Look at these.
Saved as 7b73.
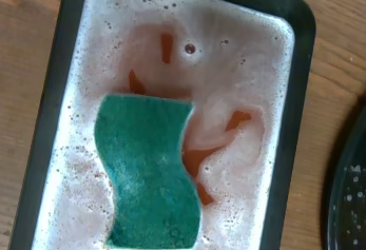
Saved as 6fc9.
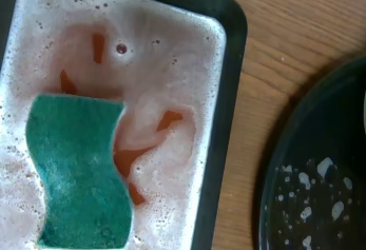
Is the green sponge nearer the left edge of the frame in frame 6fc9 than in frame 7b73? Yes
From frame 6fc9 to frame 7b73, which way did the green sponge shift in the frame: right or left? Right
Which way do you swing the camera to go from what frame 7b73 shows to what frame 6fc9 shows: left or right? Right
